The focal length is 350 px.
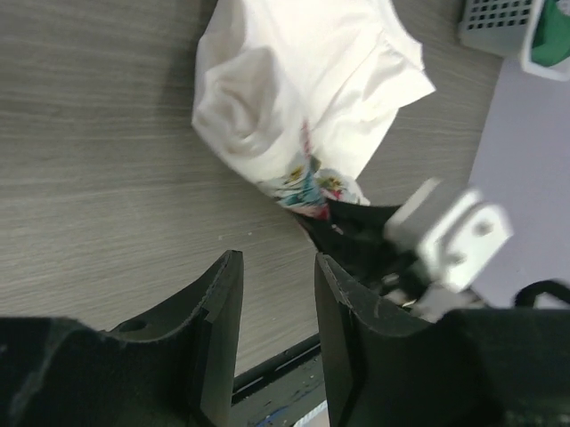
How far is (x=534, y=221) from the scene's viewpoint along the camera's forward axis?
27.84 inches

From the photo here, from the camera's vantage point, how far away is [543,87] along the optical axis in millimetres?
661

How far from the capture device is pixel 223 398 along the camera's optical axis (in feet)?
0.32

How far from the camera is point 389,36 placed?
1.223 feet

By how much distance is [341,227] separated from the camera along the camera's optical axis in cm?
27.0

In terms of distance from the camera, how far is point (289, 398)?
0.48 m

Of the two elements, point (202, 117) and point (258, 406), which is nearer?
point (202, 117)

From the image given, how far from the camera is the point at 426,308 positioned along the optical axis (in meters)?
0.16

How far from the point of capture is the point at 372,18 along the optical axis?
34.2 centimetres

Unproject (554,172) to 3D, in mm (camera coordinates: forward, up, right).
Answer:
(672, 84, 522)

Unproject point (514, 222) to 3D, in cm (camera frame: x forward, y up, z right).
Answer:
(73.4, -1.6, 48.4)

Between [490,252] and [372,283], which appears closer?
[490,252]

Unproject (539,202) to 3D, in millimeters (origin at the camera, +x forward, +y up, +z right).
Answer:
(697, 26, 511)

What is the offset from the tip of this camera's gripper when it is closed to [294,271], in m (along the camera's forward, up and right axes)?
(0.256, -0.047, 0.013)

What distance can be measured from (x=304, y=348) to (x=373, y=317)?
438mm

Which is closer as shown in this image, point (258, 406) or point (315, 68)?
point (315, 68)

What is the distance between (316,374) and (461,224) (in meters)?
0.43

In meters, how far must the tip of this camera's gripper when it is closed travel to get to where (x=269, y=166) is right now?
0.08

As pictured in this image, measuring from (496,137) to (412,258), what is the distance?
2.329 ft

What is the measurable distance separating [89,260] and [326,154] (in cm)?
23.5

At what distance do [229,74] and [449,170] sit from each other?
1.802ft

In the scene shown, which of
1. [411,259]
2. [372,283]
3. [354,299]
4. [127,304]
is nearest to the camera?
[354,299]

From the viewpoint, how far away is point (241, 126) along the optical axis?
211 millimetres

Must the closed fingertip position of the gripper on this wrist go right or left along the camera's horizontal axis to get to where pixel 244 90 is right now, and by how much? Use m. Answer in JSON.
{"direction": "left", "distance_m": 0.021}

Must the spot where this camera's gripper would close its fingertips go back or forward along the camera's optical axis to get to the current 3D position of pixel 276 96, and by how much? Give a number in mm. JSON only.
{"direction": "forward", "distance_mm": 49}

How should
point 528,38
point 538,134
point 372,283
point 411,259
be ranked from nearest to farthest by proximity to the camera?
point 411,259 → point 372,283 → point 528,38 → point 538,134

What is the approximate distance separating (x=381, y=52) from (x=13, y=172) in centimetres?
34.4
